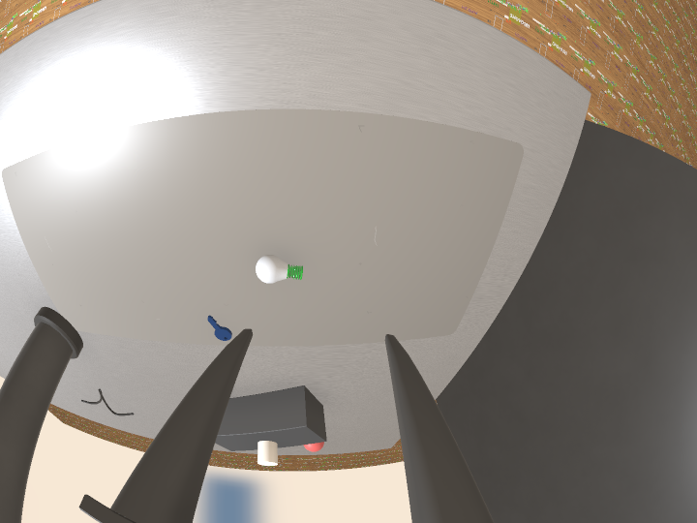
depth reading for point <302, 126> (metres) = 0.164
sensor-to-bulb at pixel <276, 269> distance (metres) = 0.202
the cap at pixel <267, 453> depth from viewpoint (metres) = 0.295
point <306, 16> z distance from camera (metres) = 0.121
the box at pixel <272, 419> camera distance (metres) = 0.303
sensor-to-point <558, 406> distance (metres) = 0.330
point <345, 259> distance from viewpoint (metres) = 0.229
